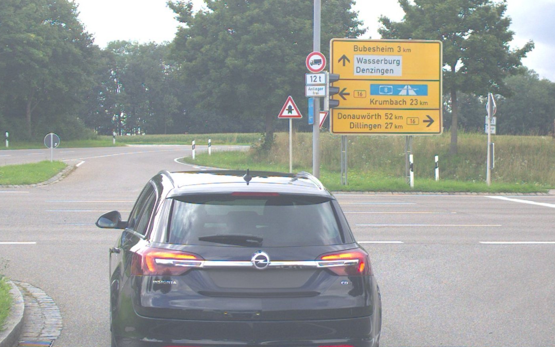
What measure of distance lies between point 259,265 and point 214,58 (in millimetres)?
61211

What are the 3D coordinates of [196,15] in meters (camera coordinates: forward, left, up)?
(71.01, 4.20, 8.13)

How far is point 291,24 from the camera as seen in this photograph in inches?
2745

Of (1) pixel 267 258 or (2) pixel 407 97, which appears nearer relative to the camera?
(1) pixel 267 258

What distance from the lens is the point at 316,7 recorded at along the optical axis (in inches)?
2764

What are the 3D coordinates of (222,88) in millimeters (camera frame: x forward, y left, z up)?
(70909, 2822, 4377)

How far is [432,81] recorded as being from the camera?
40587 millimetres

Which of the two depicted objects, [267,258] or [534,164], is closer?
[267,258]

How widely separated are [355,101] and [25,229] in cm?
1776

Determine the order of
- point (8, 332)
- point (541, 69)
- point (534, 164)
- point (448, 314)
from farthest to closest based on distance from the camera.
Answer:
1. point (541, 69)
2. point (534, 164)
3. point (448, 314)
4. point (8, 332)

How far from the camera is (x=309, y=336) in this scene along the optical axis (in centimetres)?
843

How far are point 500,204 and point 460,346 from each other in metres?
22.8

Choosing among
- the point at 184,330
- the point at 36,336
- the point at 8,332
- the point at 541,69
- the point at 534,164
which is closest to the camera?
the point at 184,330

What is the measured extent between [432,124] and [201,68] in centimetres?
3089

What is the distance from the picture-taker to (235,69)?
68.5 meters

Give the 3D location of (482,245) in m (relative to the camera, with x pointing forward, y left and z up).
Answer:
(22.74, -3.42, -1.20)

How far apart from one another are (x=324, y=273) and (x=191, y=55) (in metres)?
63.0

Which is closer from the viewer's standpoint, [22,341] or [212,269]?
[212,269]

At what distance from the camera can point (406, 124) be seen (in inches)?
1593

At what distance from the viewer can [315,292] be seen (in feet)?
27.4

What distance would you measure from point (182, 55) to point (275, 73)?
5.58 metres

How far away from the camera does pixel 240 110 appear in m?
70.9

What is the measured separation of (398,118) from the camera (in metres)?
40.5
